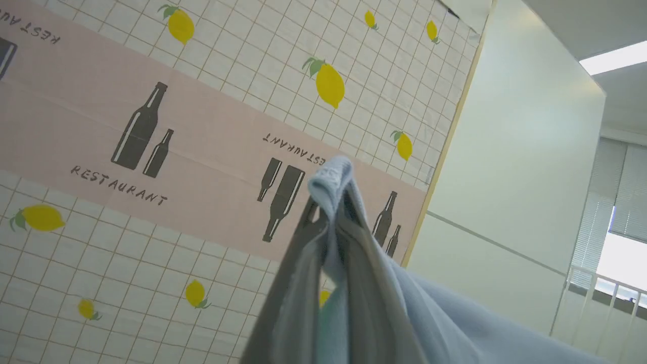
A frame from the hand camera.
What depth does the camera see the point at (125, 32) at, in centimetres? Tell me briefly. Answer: Looks like 48.8 centimeters.
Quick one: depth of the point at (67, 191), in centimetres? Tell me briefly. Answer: Depth: 46.1 centimeters.
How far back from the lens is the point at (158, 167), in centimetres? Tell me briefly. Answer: The point at (158, 167) sits about 50.8 centimeters away.
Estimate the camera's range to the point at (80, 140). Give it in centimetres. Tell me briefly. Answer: Roughly 46.8 centimeters from the viewpoint.
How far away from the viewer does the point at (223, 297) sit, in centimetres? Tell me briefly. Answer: Maybe 53.9 centimeters.
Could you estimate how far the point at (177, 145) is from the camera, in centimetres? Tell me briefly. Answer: 51.8 centimeters, roughly.
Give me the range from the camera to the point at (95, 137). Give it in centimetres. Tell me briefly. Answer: Depth: 47.6 centimeters.
